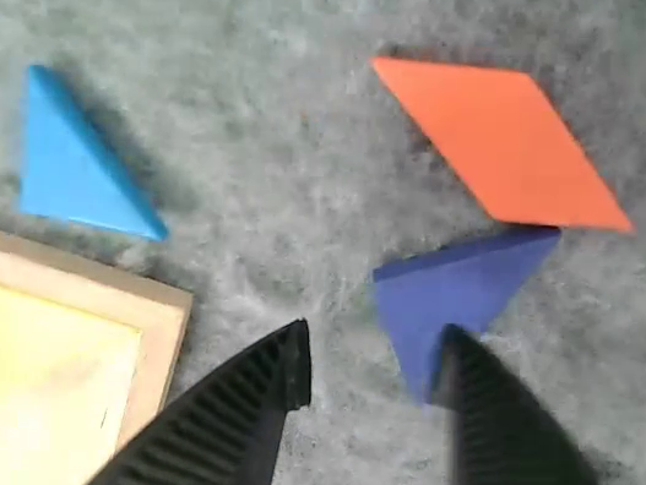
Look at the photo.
Between the spot at <364, 64> and the spot at <151, 282>, the one closer to the camera is the spot at <364, 64>.
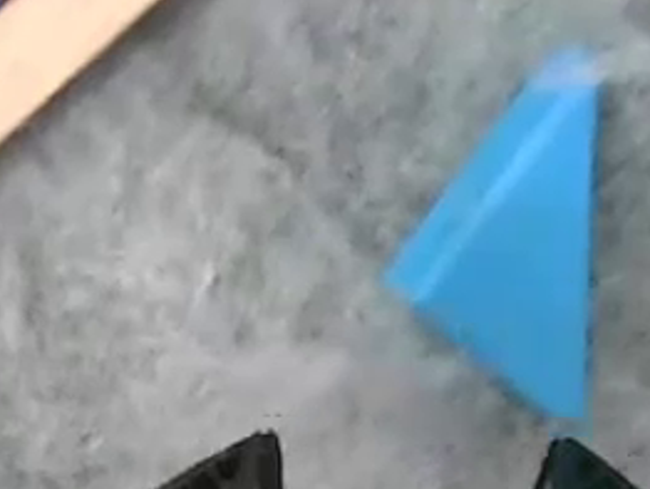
Between the spot at <430, 467> and the spot at <606, 103>, the one closer to the camera is the spot at <606, 103>.
